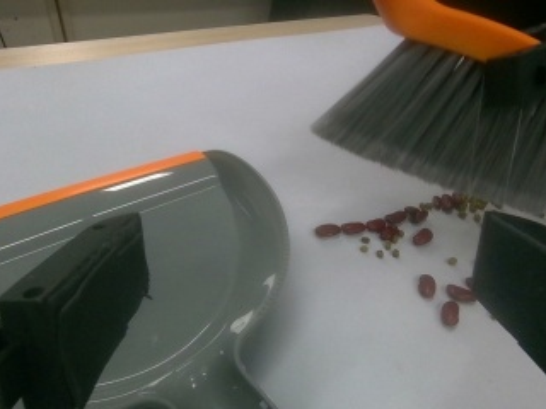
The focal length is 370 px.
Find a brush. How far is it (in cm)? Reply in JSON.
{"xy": [427, 118], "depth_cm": 16.9}
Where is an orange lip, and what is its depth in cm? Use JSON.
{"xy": [11, 208], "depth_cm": 19.9}
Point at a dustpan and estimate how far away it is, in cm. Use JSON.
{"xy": [202, 198], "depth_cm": 22.9}
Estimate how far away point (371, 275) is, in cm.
20.8
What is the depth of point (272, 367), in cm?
16.2
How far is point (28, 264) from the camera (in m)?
0.178
